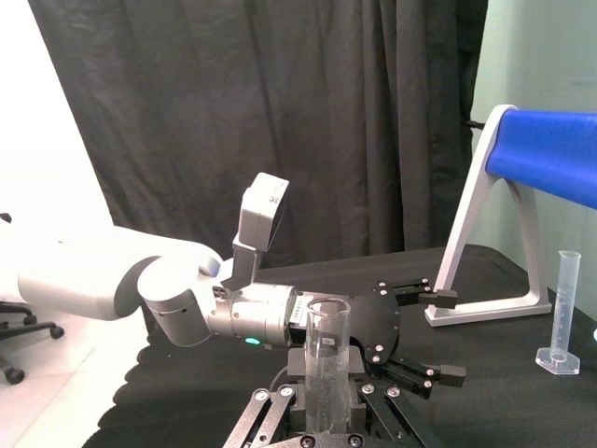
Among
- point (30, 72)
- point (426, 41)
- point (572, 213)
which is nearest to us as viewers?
point (426, 41)

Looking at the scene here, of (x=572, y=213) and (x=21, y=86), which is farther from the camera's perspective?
(x=21, y=86)

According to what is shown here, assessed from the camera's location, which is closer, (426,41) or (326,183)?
(426,41)

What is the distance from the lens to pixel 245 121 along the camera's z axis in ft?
3.67

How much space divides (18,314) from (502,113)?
8.461 feet

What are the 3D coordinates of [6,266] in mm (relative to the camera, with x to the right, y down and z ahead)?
(-304, 38, 374)

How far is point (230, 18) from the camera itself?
3.362 ft

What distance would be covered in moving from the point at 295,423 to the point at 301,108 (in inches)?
41.28

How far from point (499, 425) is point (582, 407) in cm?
8.4

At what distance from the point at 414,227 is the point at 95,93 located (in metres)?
1.03

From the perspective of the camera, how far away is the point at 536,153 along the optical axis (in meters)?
0.35

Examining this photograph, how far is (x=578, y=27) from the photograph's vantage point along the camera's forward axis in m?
0.75

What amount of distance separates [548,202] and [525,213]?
58.1cm

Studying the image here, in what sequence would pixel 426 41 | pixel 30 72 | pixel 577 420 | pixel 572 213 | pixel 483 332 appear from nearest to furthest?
pixel 577 420, pixel 483 332, pixel 426 41, pixel 572 213, pixel 30 72

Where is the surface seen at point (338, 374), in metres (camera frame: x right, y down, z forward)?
(0.014, 0.056, 0.142)

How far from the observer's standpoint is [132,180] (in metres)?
1.20

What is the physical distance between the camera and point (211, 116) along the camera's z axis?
1.12 m

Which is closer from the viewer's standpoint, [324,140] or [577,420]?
[577,420]

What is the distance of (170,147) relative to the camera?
116.4 centimetres

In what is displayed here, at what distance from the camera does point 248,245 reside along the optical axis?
0.27 m

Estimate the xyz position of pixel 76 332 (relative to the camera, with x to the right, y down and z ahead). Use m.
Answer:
(-1.208, 0.550, 1.946)

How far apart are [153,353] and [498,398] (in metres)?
0.43

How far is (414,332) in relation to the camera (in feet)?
1.59
